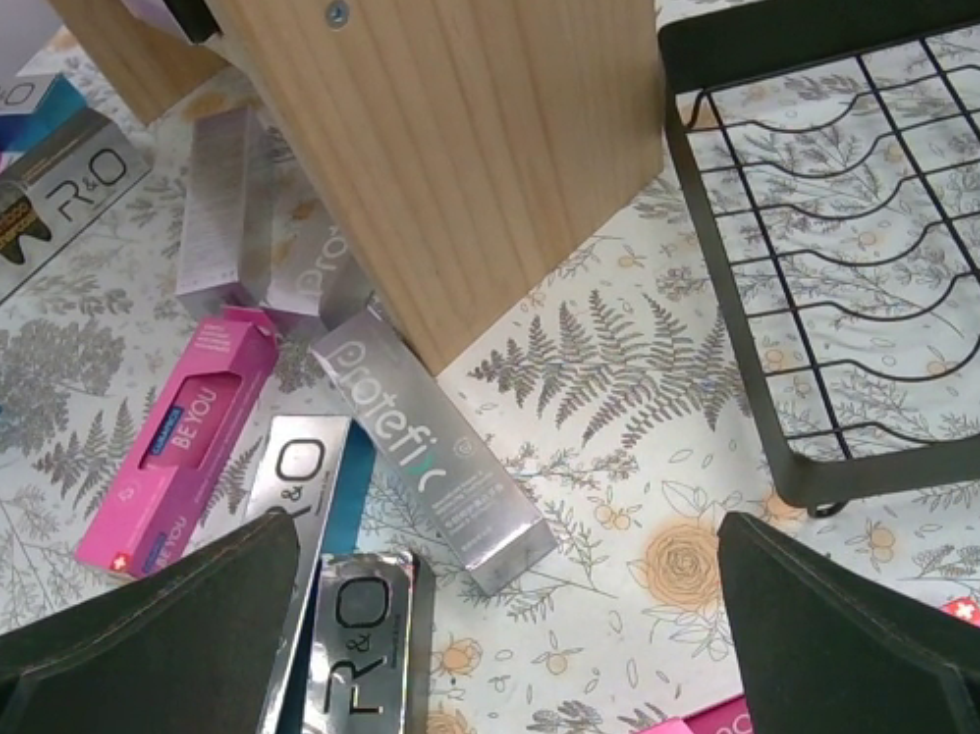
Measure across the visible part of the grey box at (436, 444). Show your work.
Physical size ≈ 4.0 cm
Opposite edges: (399, 472), (466, 423)
Size in pixels = √((466 - 399)² + (472 - 423)²) = 83 px
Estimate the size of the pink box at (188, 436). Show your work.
Physical size ≈ 16.9 cm
Opposite edges: (119, 571), (254, 310)
Size in pixels = √((254 - 119)² + (571 - 310)²) = 294 px
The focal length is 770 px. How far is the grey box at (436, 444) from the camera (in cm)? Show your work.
Distance from the camera = focal length × physical size / size in pixels = 770 × 4.0 / 83 = 37.1 cm
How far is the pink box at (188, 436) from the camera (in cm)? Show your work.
Distance from the camera = focal length × physical size / size in pixels = 770 × 16.9 / 294 = 44.3 cm
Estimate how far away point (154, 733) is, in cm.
9.2
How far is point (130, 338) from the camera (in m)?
0.518
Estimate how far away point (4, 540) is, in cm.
46.1
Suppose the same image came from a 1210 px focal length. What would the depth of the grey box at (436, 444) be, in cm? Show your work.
Distance from the camera = focal length × physical size / size in pixels = 1210 × 4.0 / 83 = 58.3 cm
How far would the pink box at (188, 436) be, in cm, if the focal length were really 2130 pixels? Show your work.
Distance from the camera = focal length × physical size / size in pixels = 2130 × 16.9 / 294 = 122.4 cm
